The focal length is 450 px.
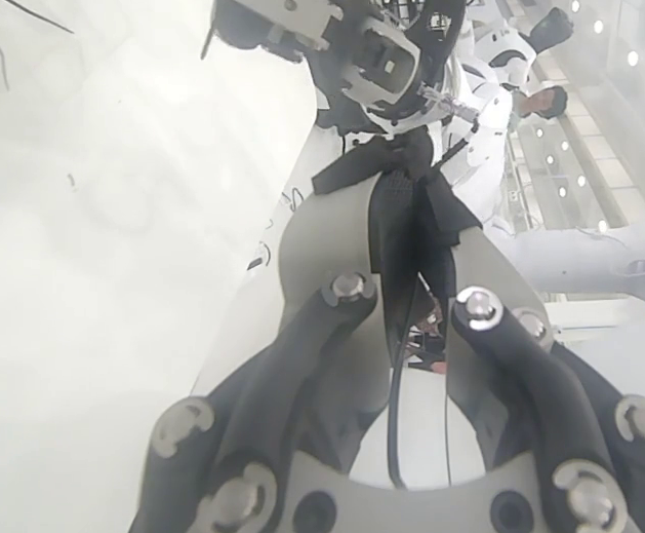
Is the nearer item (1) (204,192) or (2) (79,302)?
(2) (79,302)

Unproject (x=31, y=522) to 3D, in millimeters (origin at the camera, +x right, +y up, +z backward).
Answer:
(-150, -133, -322)

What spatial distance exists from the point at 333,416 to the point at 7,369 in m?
0.272

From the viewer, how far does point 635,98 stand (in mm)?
4645

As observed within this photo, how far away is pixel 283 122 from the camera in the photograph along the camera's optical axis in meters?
0.663

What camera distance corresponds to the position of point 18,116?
303mm

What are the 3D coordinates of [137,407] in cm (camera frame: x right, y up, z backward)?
(-12.5, -9.5, -39.6)

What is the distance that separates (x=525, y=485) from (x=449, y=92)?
29.5 cm

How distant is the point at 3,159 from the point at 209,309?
22.5cm

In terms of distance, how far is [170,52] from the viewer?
1.409 feet

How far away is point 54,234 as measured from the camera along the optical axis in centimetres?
32.7

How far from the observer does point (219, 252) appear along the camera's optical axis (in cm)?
50.2

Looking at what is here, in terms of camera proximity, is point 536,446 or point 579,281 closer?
point 536,446

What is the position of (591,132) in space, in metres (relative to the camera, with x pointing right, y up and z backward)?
(3.418, 1.685, -5.044)

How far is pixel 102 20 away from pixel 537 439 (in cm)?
40.5

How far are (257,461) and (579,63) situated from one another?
6.903 m

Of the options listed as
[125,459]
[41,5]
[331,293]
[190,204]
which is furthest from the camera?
[190,204]

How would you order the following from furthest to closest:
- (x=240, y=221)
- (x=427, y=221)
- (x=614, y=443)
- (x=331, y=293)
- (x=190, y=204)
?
(x=240, y=221) → (x=190, y=204) → (x=427, y=221) → (x=331, y=293) → (x=614, y=443)

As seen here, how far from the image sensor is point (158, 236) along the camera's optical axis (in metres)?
0.415

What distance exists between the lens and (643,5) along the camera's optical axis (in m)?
4.247

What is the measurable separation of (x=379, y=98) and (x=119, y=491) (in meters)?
0.320

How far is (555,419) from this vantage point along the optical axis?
68mm

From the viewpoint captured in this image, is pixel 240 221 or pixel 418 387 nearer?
pixel 418 387
